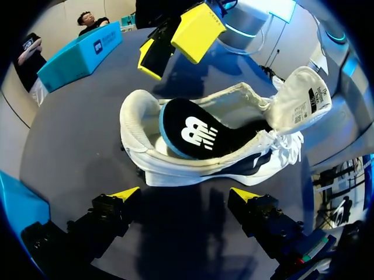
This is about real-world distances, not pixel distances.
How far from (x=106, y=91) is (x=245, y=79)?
391mm

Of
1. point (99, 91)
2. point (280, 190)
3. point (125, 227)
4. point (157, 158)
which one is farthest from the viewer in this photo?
point (99, 91)

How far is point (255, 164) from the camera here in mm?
130

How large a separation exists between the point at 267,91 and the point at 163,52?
35.6cm

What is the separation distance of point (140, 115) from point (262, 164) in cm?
15.5

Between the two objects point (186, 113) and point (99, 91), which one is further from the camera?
point (99, 91)

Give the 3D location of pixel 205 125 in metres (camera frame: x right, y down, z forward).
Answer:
(0.020, -0.018, 0.127)

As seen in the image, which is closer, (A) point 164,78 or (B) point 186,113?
(B) point 186,113

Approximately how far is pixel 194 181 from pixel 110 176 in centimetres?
13.2

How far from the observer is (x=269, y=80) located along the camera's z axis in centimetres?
33.9

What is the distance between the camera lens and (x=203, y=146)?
118 millimetres

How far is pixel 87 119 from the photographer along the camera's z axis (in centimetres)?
20.5

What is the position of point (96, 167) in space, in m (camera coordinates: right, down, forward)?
(-0.151, 0.042, 0.167)

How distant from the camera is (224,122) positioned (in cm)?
15.9

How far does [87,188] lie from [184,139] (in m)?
0.19

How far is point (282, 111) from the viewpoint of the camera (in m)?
0.10

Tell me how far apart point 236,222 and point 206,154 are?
0.424 ft

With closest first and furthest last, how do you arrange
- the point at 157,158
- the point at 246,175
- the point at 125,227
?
the point at 125,227 → the point at 157,158 → the point at 246,175

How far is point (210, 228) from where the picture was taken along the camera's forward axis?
0.475ft

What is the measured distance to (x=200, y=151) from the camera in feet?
0.37

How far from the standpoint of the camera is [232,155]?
9.3cm

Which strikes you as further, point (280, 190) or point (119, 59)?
point (119, 59)

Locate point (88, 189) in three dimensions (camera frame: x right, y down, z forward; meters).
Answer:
(-0.162, 0.079, 0.148)
